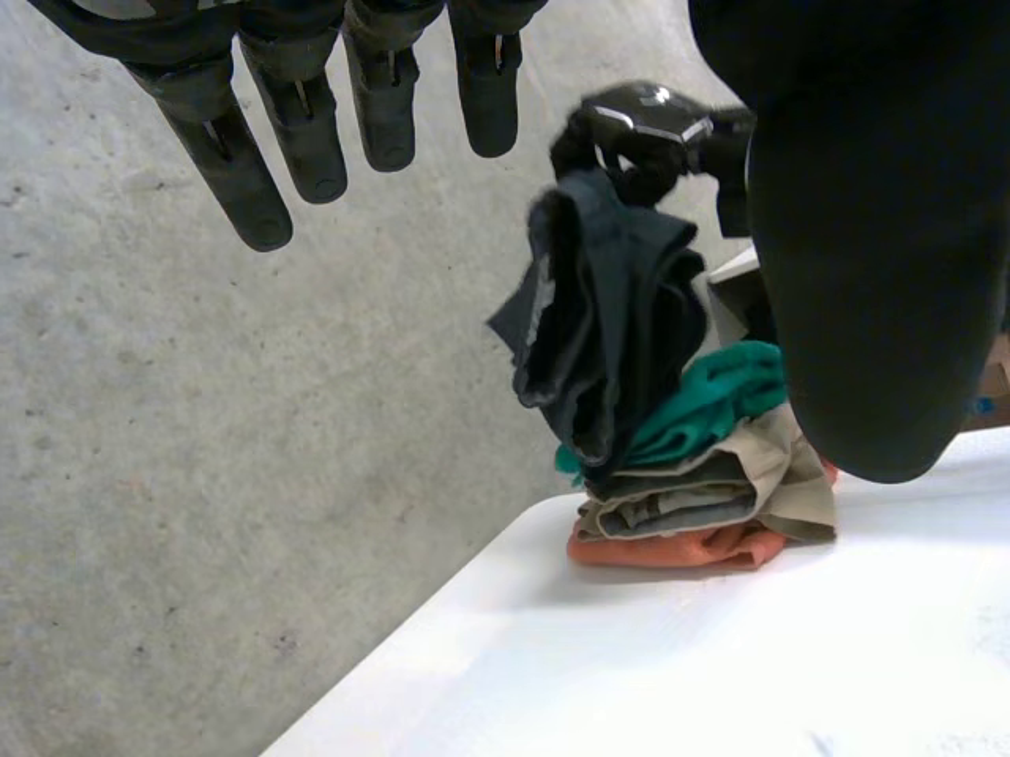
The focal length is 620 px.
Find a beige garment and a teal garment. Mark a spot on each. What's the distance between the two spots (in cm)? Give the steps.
Beige garment: pixel (744, 481), depth ≈ 51.8 cm
Teal garment: pixel (720, 395), depth ≈ 53.4 cm
Difference in the image plane ≈ 7.4 cm
Depth difference = 53.4 - 51.8 = 1.6 cm
Total distance = sqrt(difference in the image plane^2 + depth difference^2) = sqrt(7.4^2 + 1.6^2) = 7.6 cm
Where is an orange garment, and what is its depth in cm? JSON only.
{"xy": [680, 548], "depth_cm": 54.7}
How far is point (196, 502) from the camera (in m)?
0.61
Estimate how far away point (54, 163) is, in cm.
58.4
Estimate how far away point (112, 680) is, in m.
0.53
